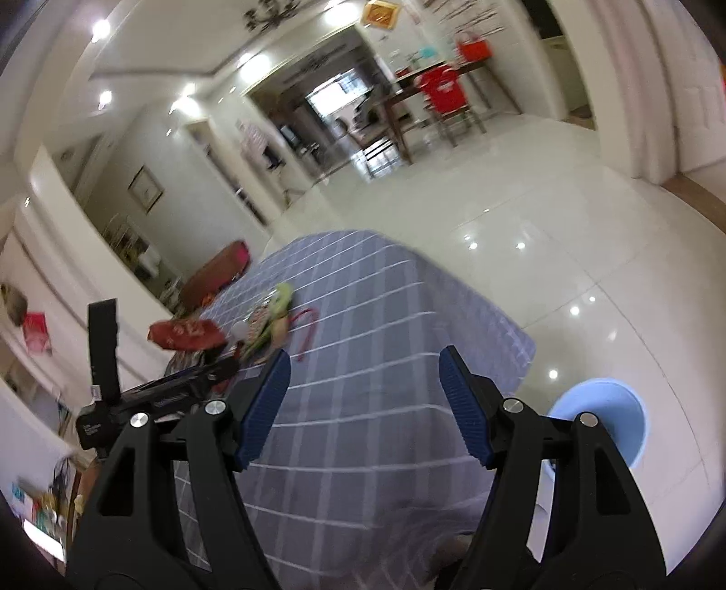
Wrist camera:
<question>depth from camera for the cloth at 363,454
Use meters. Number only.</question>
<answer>0.141</answer>
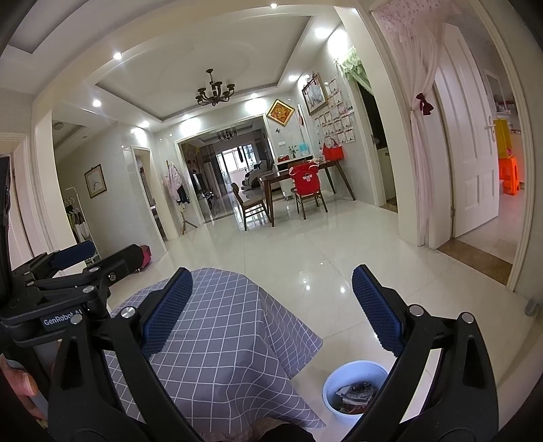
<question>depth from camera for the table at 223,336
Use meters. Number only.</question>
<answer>0.348</answer>
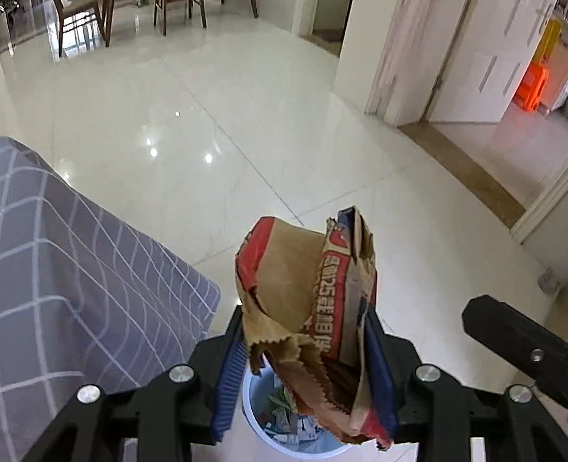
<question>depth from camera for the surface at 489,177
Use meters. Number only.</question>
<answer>1.421</answer>
